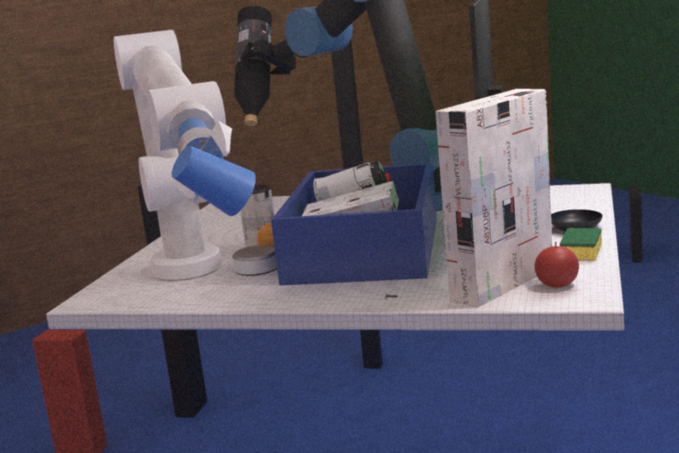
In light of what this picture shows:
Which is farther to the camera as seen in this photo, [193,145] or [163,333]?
[163,333]

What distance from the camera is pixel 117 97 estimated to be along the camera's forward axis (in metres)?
4.150

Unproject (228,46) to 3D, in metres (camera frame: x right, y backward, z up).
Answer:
(-0.536, -4.410, 0.872)

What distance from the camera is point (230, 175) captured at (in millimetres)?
1279

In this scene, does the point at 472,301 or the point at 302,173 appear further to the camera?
the point at 302,173

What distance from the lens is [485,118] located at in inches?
53.34

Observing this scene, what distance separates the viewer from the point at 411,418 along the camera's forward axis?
2899mm

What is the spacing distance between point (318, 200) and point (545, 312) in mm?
541

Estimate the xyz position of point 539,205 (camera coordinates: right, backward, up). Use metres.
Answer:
(0.326, -1.484, 0.034)

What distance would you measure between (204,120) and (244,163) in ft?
10.261

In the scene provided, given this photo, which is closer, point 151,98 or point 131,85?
point 151,98

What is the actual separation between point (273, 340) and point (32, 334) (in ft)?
3.755

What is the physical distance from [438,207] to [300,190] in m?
0.357

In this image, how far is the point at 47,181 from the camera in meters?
4.041

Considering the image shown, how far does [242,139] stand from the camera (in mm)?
4537

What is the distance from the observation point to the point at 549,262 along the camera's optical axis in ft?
4.658

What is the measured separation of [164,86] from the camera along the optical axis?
5.036 ft
